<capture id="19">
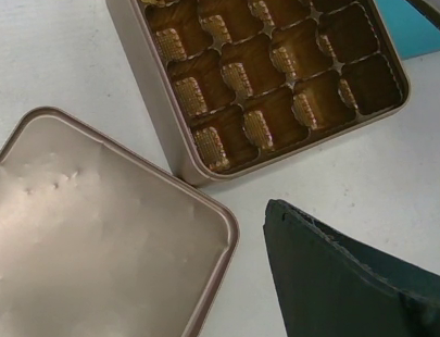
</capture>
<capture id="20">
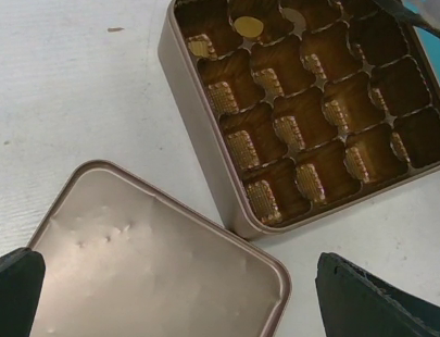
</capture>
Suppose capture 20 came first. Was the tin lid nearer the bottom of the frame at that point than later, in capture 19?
yes

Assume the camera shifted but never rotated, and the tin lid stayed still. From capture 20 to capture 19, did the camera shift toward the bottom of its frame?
yes

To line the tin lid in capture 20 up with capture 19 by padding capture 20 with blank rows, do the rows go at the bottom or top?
bottom

